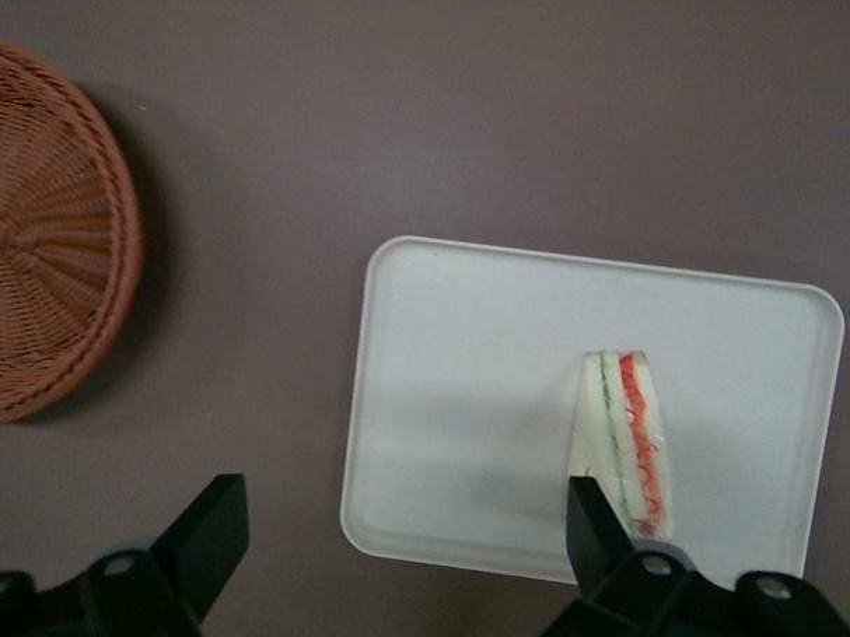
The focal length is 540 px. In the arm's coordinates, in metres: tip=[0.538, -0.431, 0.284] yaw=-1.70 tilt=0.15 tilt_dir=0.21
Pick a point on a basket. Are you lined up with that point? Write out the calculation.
Basket: at (70, 216)
Going straight down, the gripper lands at: (452, 362)
Gap right in the image ≈ -0.307 m
Gap up in the image ≈ 0.123 m
Image right, in the arm's axes = (cos(yaw), sin(yaw)) = (cos(-1.70), sin(-1.70)) = (-0.129, -0.992)
Image up, in the arm's axes = (-sin(yaw), cos(yaw)) = (0.992, -0.129)
Move = gap right × image right + gap up × image up = -0.307 × (-0.129, -0.992) + 0.123 × (0.992, -0.129) = (0.162, 0.289) m
Goal = tip + move = (0.538, -0.431) + (0.162, 0.289) = (0.700, -0.142) m
Distance to move = √(0.162² + 0.289²) = 0.331 m
Lined up (within 0.02 m)? 0.331 ≥ 0.02, so no
